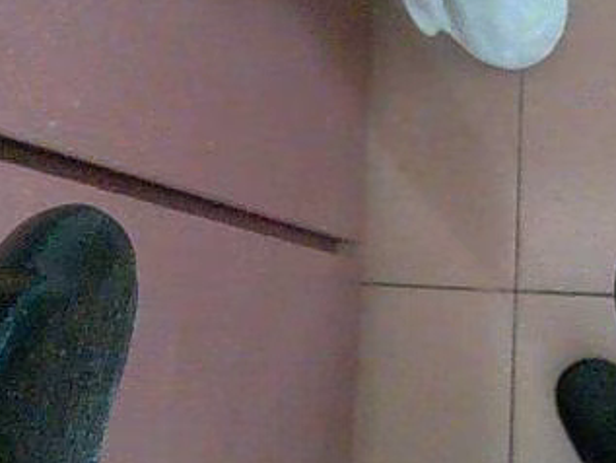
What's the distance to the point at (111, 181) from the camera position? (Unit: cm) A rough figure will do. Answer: 36 cm
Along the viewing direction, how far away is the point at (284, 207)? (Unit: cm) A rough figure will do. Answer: 54 cm
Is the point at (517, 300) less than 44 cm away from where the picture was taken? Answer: no
